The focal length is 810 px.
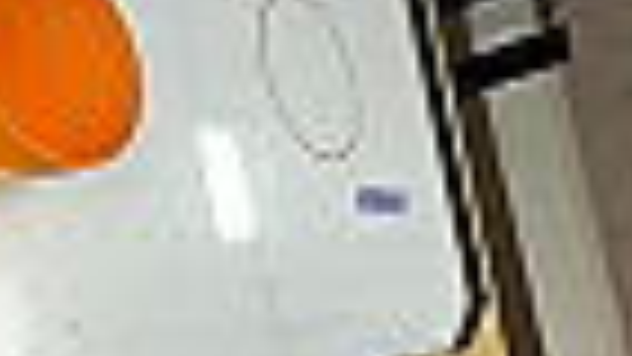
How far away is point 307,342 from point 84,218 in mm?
184

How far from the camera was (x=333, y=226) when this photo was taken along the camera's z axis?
1.832 feet

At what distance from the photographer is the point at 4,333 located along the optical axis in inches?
12.20

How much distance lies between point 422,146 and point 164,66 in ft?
1.058

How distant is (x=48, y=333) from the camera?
32.9 centimetres

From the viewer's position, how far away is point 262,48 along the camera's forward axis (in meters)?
0.539

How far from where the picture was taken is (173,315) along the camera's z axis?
399 mm

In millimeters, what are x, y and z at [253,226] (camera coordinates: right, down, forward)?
(-38, 29, 480)

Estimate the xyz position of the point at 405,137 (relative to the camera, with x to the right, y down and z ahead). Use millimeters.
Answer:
(71, -32, 694)

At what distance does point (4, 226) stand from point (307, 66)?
0.304 meters

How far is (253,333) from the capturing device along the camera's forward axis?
45.1 cm

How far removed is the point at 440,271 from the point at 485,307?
0.180 feet

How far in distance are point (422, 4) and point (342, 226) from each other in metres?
0.303

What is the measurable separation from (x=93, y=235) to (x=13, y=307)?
0.060 m

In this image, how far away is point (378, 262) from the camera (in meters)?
0.599

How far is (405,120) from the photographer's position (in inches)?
27.68

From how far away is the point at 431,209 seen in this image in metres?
0.701

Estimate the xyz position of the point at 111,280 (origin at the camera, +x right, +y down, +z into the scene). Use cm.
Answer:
(-9.6, 4.8, 36.8)
